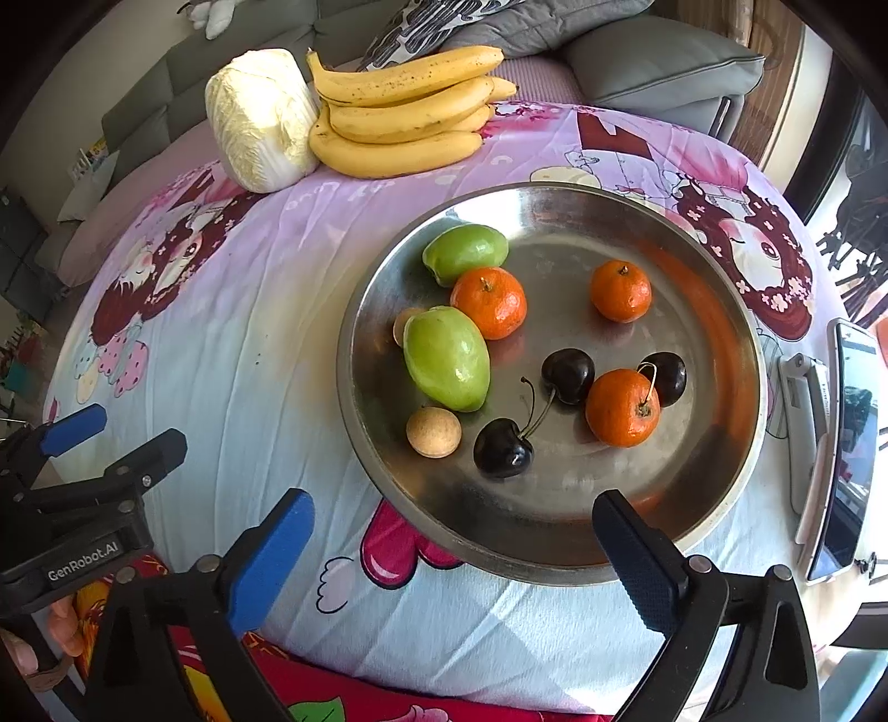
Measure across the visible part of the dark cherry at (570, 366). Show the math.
Actual span ~ 2.7 cm
Opposite edges: (556, 396), (579, 349)
Apparent span = sqrt((579 - 556)**2 + (396 - 349)**2) = 52 px
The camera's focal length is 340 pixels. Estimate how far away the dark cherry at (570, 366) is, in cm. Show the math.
Depth = focal length * actual span / apparent span = 340 * 2.7 / 52 = 17.7 cm
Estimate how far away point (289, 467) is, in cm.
17.5
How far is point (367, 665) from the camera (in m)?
0.129
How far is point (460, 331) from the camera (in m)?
0.153
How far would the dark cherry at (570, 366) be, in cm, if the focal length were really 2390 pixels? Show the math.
Depth = focal length * actual span / apparent span = 2390 * 2.7 / 52 = 124.1 cm
